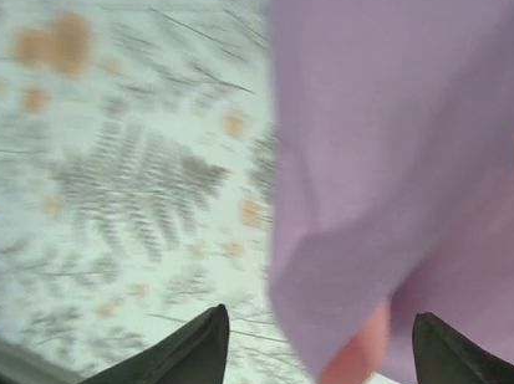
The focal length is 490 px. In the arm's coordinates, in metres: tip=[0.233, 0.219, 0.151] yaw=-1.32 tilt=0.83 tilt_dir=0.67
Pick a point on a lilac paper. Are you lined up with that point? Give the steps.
Lilac paper: at (415, 67)
Where the gripper would land if lowered straight down: (422, 262)
Offset right in the image: about -0.008 m
Offset up in the image: about 0.107 m
Image right, in the arm's axes = (cos(yaw), sin(yaw)) = (cos(-1.32), sin(-1.32)) = (0.248, -0.969)
Image up, in the arm's axes = (-sin(yaw), cos(yaw)) = (0.969, 0.248)
Move = offset right * image right + offset up * image up = -0.008 * (0.248, -0.969) + 0.107 * (0.969, 0.248) = (0.102, 0.034) m
Goal = tip + move = (0.233, 0.219) + (0.102, 0.034) = (0.335, 0.253) m
Length of the move = sqrt(0.102^2 + 0.034^2) = 0.108 m
Lined up (within 0.02 m)? 0.108 >= 0.02, so no
